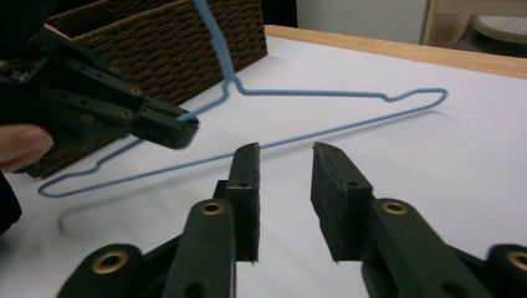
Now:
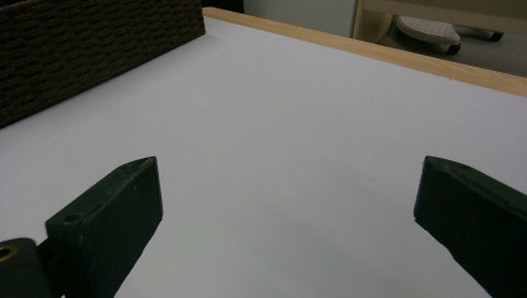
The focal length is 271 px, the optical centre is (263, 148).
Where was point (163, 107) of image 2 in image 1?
[223, 149]
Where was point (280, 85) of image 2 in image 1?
[370, 117]
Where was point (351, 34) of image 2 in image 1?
[420, 40]
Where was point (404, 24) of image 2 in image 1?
[485, 25]
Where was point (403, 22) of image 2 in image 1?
[484, 24]
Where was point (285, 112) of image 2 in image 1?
[385, 159]
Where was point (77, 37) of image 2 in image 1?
[131, 70]
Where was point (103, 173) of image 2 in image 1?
[151, 243]
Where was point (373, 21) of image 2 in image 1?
[446, 25]
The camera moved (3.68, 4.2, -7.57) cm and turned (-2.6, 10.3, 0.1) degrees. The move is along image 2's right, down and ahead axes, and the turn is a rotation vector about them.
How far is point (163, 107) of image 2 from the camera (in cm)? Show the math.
Same point in image 1: (223, 149)
Lens distortion: small
Corrected for the turn = (223, 149) rotated by (2.6, -10.3, -0.1) degrees = (171, 137)
Disparity in y = 137 - 107 = 30 px
Pixels from centre = 137 - 148 = -11 px
Depth = (focal length * move down - pixels from centre * move ahead) / disparity = (271 * 4.2 - (-11) * (-7.57)) / 30 = (1138.2 - 83.27) / 30 = 1054.93 / 30 = 35.2 cm
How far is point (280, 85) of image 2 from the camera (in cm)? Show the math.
Same point in image 1: (370, 117)
Lens distortion: small
Corrected for the turn = (370, 117) rotated by (2.6, -10.3, -0.1) degrees = (317, 106)
Disparity in x = 317 - 280 = 37 px
Pixels from centre = 317 - 263 = 54 px
Depth = (focal length * move right - pixels from centre * move ahead) / disparity = (271 * 3.68 - 54 * (-7.57)) / 37 = (997.28 - (-408.78)) / 37 = 1406.06 / 37 = 38.0 cm
